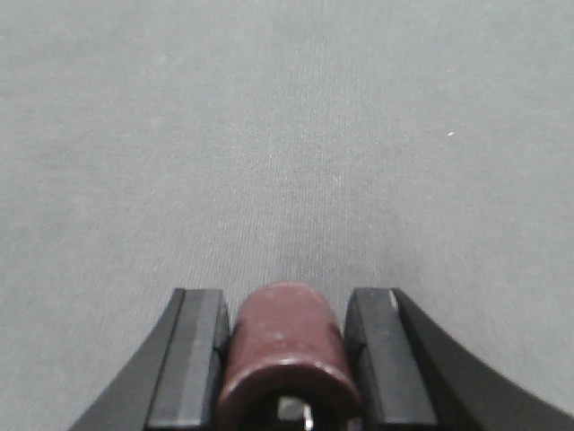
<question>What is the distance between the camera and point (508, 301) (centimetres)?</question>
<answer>I'd estimate 28.4cm.</answer>
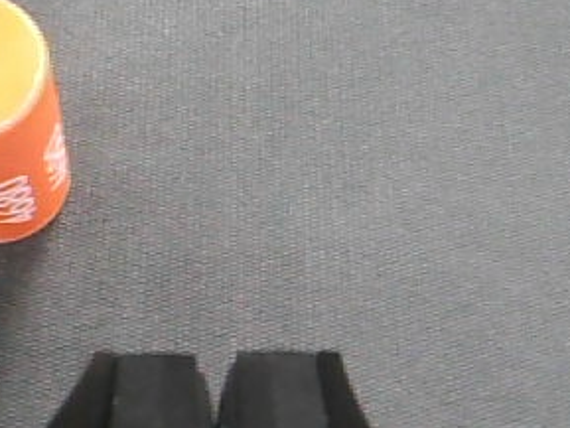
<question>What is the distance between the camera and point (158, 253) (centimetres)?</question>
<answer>I'd estimate 30.4cm.</answer>
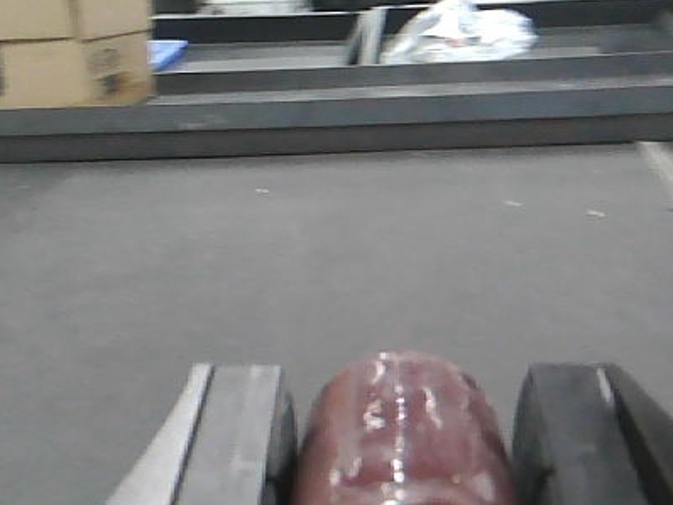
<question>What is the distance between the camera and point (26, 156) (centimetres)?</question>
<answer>I'd estimate 109.6cm.</answer>
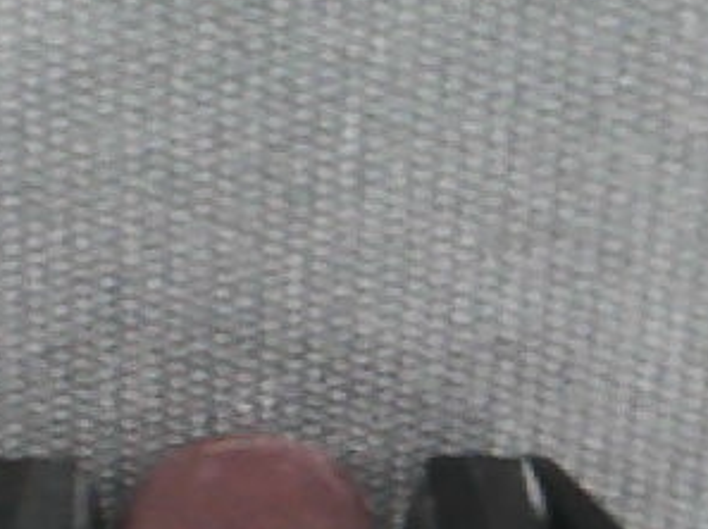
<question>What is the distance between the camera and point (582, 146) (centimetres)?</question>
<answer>I'd estimate 11.8cm.</answer>
